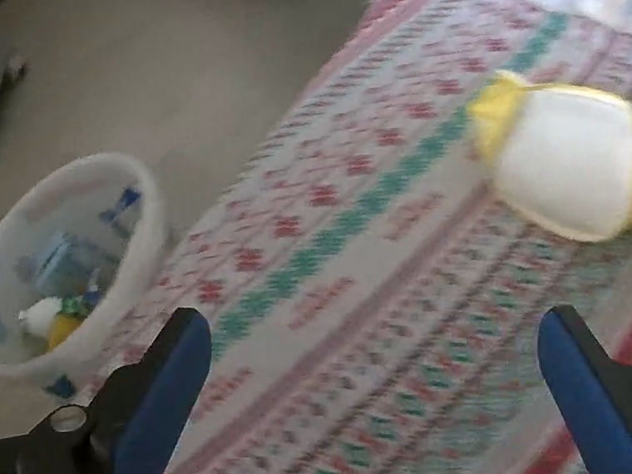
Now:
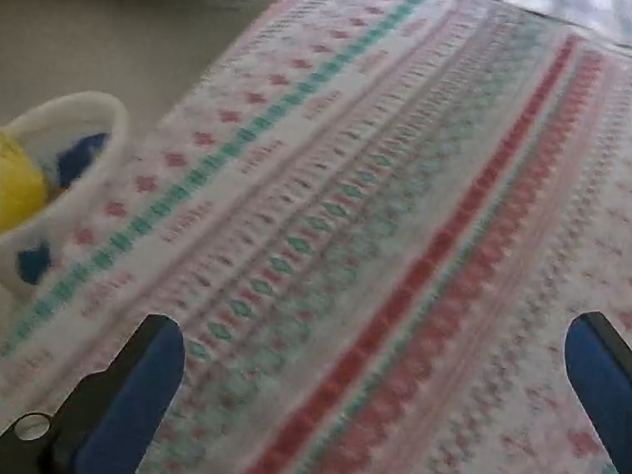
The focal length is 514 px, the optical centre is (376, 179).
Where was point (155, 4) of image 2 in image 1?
out of view
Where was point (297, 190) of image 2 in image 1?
[362, 367]
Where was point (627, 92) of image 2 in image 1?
out of view
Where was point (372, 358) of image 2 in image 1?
out of view
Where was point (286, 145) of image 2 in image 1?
[355, 287]
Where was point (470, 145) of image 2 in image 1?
[608, 301]
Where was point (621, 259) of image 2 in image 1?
out of view
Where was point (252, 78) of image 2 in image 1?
[321, 159]
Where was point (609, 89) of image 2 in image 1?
out of view
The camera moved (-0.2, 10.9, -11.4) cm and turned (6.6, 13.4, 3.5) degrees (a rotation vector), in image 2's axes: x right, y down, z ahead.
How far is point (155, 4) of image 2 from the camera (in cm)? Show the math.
Same point in image 1: out of view, so can't triangulate
Estimated depth ~ 110.9 cm
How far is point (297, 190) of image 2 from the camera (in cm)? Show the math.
Same point in image 1: (362, 367)
Lens distortion: too large to triangulate
Estimated depth ~ 32.7 cm
